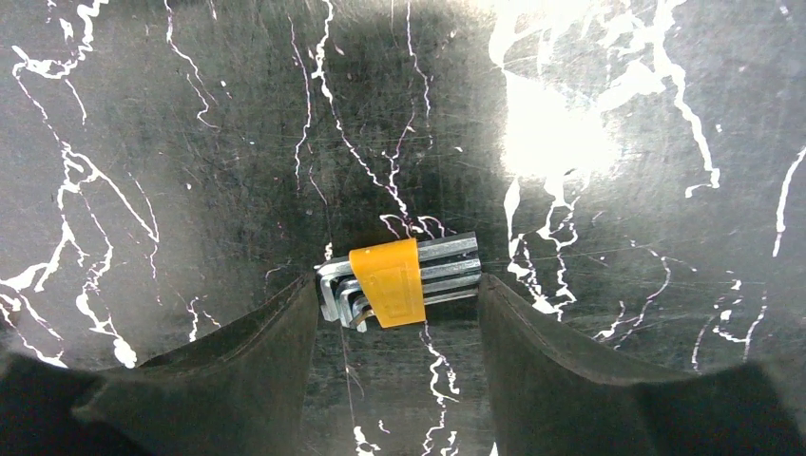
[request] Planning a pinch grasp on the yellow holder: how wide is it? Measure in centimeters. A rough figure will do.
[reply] 2 cm
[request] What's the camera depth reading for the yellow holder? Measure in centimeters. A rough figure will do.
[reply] 13 cm
